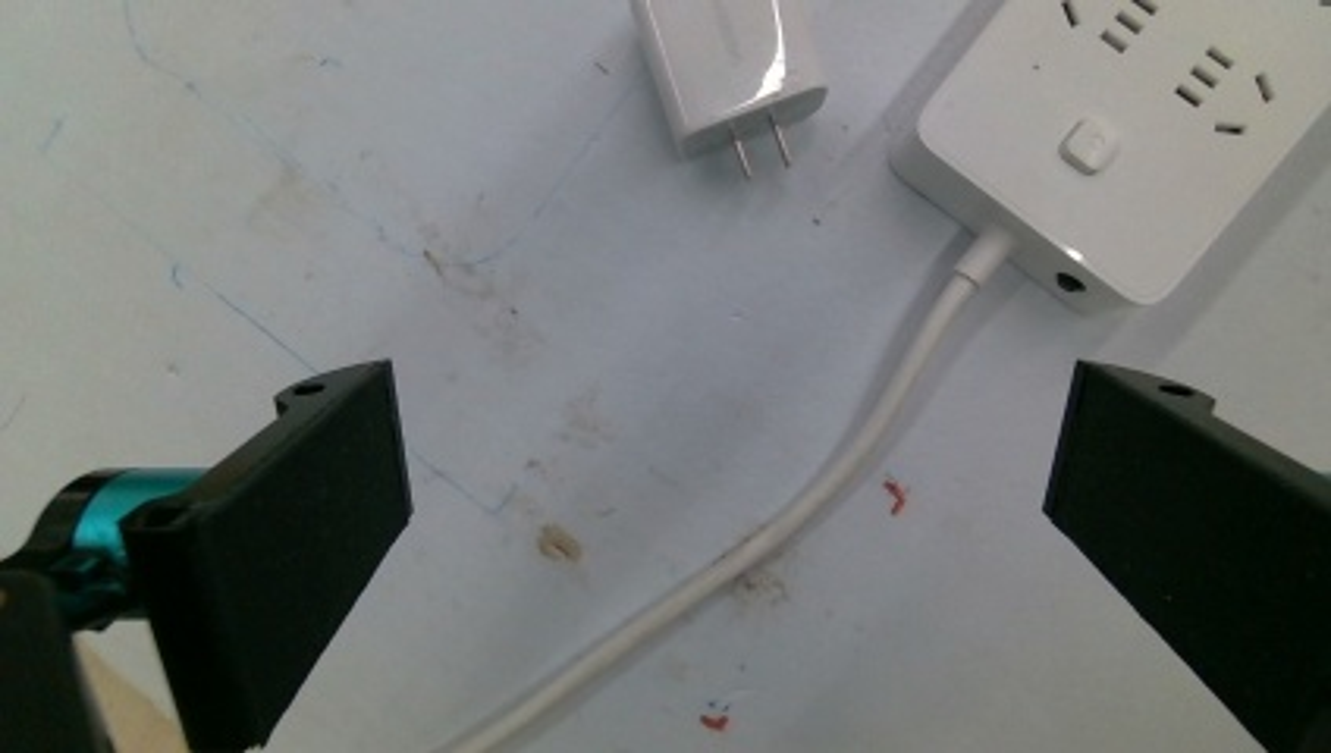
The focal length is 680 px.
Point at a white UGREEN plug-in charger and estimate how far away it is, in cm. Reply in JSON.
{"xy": [732, 58], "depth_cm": 19.8}
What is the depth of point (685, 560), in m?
0.23
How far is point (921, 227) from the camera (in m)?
0.22
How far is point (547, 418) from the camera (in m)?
0.23
